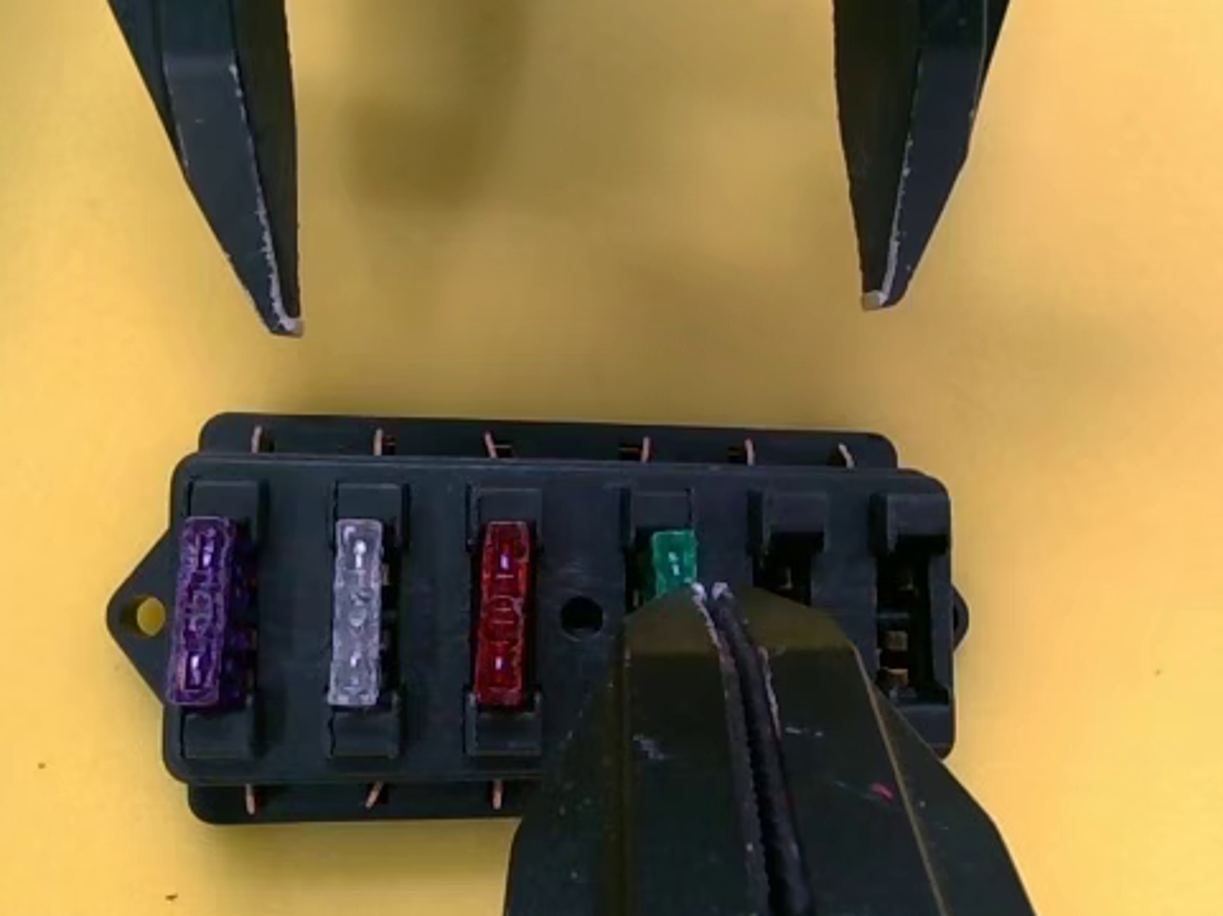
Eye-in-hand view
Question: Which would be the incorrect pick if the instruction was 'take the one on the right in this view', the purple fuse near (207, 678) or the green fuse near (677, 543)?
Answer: the purple fuse

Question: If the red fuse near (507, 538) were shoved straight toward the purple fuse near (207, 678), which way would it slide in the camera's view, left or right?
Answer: left

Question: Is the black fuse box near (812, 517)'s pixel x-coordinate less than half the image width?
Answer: no

